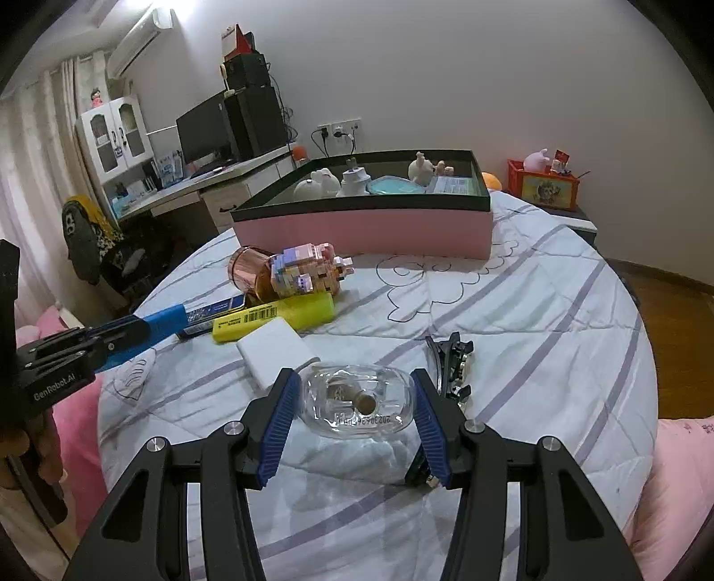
From the camera's viewpoint, is the point at x=340, y=135 closer in than the point at x=288, y=356?
1: Yes
2: No
Answer: 2
From the camera's viewpoint, is the point at x=139, y=218 closer in than the point at x=460, y=126?
1: No
2: Yes
Answer: 1
From the camera's viewpoint, is the point at x=152, y=262 closer in than the point at x=293, y=265?
1: No
2: Yes
Answer: 1
Estimate, in the real 3D scene, the distance from the point at x=139, y=218 to the point at x=340, y=135.
1: 4.9 feet
2: 3.0 feet
Answer: 1
camera to the point at x=118, y=265 distance pls
1: 9.0 feet
2: 19.0 feet
3: 4.3 feet
Answer: 3
Could you work out the distance between the point at x=152, y=262 and the point at x=460, y=126?
1: 3.3 feet
2: 6.4 feet
Answer: 2
